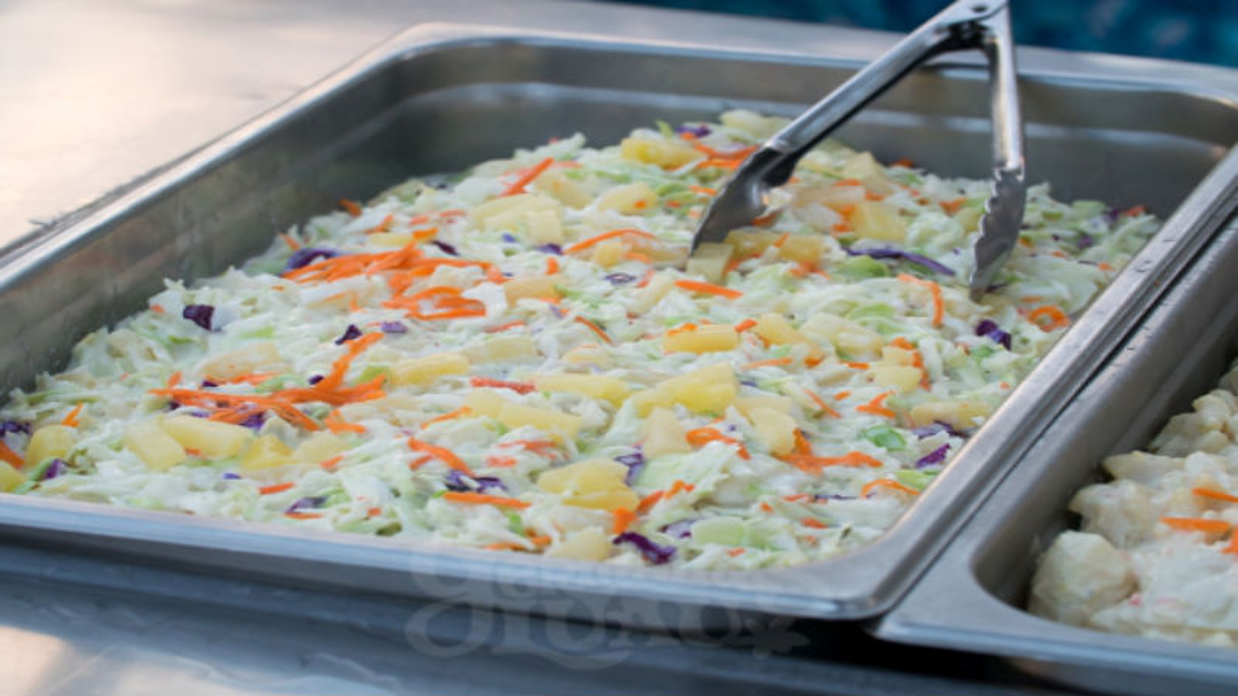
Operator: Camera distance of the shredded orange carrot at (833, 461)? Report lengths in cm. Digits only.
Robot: 86.4
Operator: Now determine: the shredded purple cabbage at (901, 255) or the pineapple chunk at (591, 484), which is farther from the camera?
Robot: shredded purple cabbage
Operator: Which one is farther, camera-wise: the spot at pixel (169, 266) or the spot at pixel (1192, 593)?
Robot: spot at pixel (169, 266)
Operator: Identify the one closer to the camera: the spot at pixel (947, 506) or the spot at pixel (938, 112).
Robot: spot at pixel (947, 506)
